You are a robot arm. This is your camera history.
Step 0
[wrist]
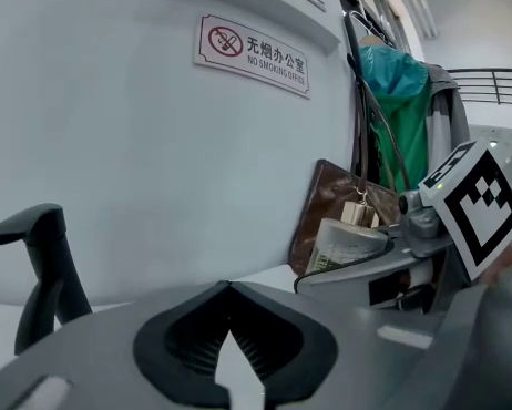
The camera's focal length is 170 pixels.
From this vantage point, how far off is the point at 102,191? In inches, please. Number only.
6.2
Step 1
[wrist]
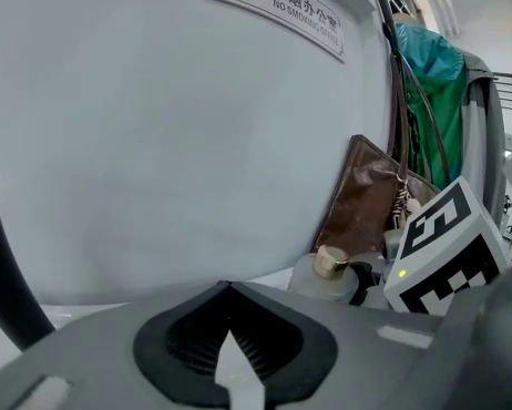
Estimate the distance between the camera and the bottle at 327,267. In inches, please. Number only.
5.6
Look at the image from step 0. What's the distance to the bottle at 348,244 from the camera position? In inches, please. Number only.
5.4
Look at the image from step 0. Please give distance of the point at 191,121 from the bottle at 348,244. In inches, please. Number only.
9.3
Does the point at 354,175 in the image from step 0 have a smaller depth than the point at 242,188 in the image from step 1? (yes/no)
no
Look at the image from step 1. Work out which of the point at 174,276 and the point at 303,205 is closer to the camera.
point at 174,276
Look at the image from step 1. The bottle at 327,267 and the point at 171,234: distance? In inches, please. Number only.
6.1
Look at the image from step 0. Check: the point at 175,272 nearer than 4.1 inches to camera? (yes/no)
no
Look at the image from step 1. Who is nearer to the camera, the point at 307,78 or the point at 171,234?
point at 171,234
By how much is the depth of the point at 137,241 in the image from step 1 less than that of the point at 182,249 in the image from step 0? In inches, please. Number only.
3.5
